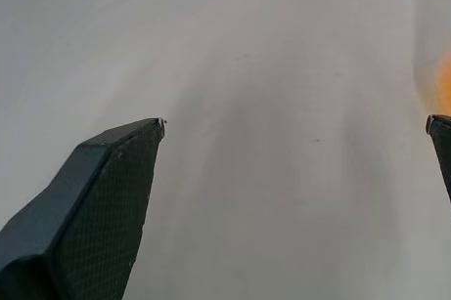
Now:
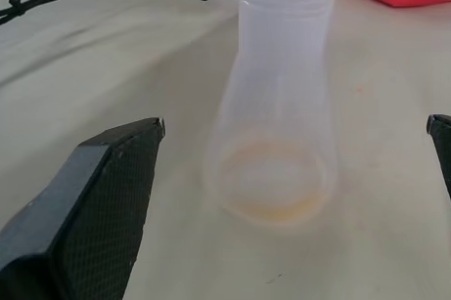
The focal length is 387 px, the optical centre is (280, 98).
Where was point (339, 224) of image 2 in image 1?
[312, 33]
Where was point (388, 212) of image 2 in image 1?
[361, 31]
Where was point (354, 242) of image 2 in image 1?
[324, 46]
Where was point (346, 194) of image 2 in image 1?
[323, 15]
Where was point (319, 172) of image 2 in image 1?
out of view
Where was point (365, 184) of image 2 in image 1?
[342, 10]
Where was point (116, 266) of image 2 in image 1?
on the gripper
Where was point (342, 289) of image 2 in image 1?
[307, 74]
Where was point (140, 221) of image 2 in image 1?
on the gripper
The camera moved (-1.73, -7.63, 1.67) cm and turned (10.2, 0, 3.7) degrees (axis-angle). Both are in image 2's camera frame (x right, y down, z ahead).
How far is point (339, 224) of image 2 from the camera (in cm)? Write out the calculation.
Same point in image 1: (312, 33)
Lens distortion: small
Without the rotation = (312, 33) rotated by (-10.2, 0, -3.7) degrees = (310, 101)
Parallax in y = 101 - 224 = -123 px
Pixels from centre = 101 - 98 = 3 px
Depth = (focal length · move down - pixels from centre · move ahead) / parallax = (387 · (-7.63) - 3 · 1.67) / (-123) = (-2952.81 - 5.01) / (-123) = -2957.82 / (-123) = 24.0 cm
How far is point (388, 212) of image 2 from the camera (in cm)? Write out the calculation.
Same point in image 1: (361, 31)
Lens distortion: small
Without the rotation = (361, 31) rotated by (-10.2, 0, -3.7) degrees = (358, 96)
Parallax in y = 96 - 212 = -116 px
Pixels from centre = 96 - 98 = -2 px
Depth = (focal length · move down - pixels from centre · move ahead) / parallax = (387 · (-7.63) - (-2) · 1.67) / (-116) = (-2952.81 - (-3.34)) / (-116) = -2949.47 / (-116) = 25.4 cm
